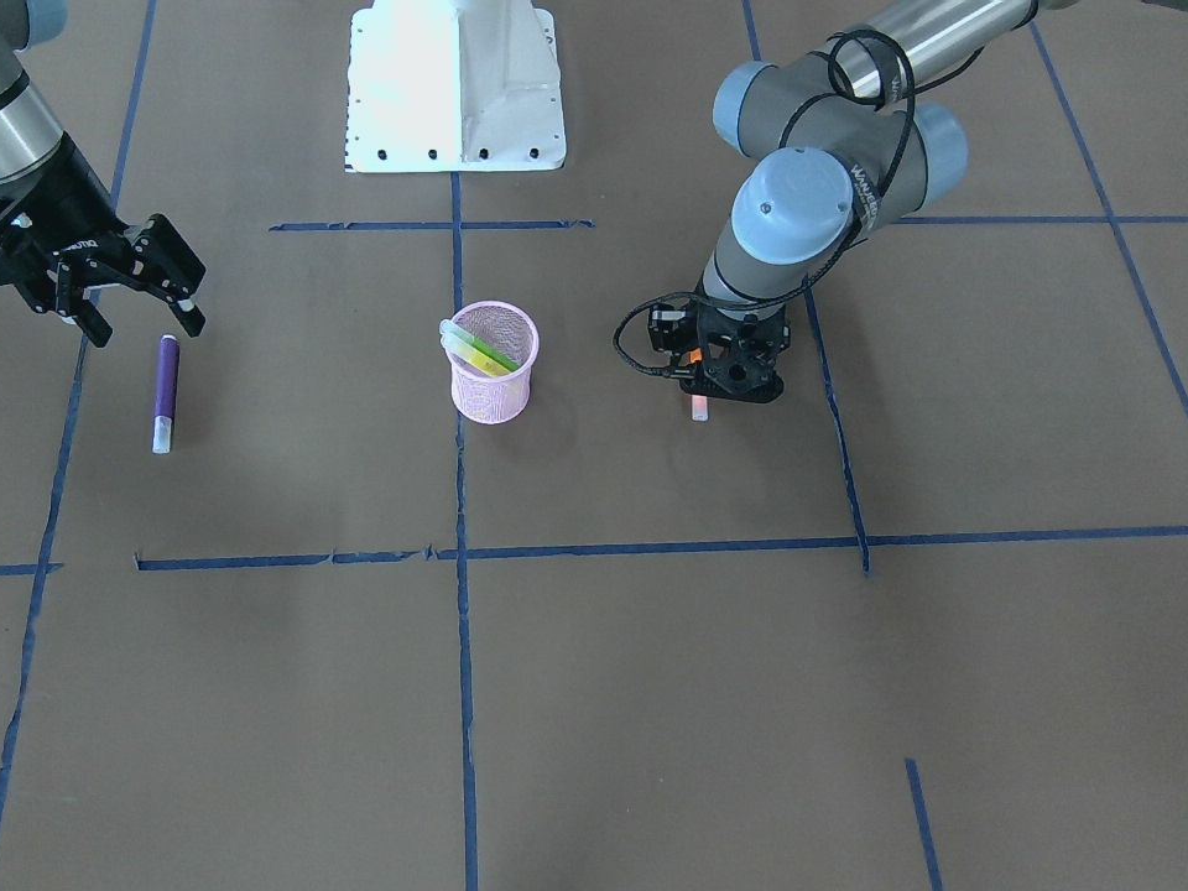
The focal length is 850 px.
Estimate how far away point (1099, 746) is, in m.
0.785
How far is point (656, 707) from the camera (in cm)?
78.3
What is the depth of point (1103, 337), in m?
0.972
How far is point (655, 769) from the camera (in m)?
0.760
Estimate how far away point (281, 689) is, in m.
0.778
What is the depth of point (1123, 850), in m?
0.751
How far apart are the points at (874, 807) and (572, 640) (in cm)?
29.9
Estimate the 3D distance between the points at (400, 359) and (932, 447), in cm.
57.3
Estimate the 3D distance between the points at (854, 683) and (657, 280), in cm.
47.4
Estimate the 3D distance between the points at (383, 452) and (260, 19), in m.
0.649
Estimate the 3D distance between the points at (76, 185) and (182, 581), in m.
0.377
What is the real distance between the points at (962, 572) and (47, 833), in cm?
87.1
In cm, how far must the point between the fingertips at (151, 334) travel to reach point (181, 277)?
9.4
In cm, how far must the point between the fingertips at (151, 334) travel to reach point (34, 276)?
9.5
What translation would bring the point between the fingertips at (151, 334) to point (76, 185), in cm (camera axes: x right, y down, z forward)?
0.1, -8.7, -12.5
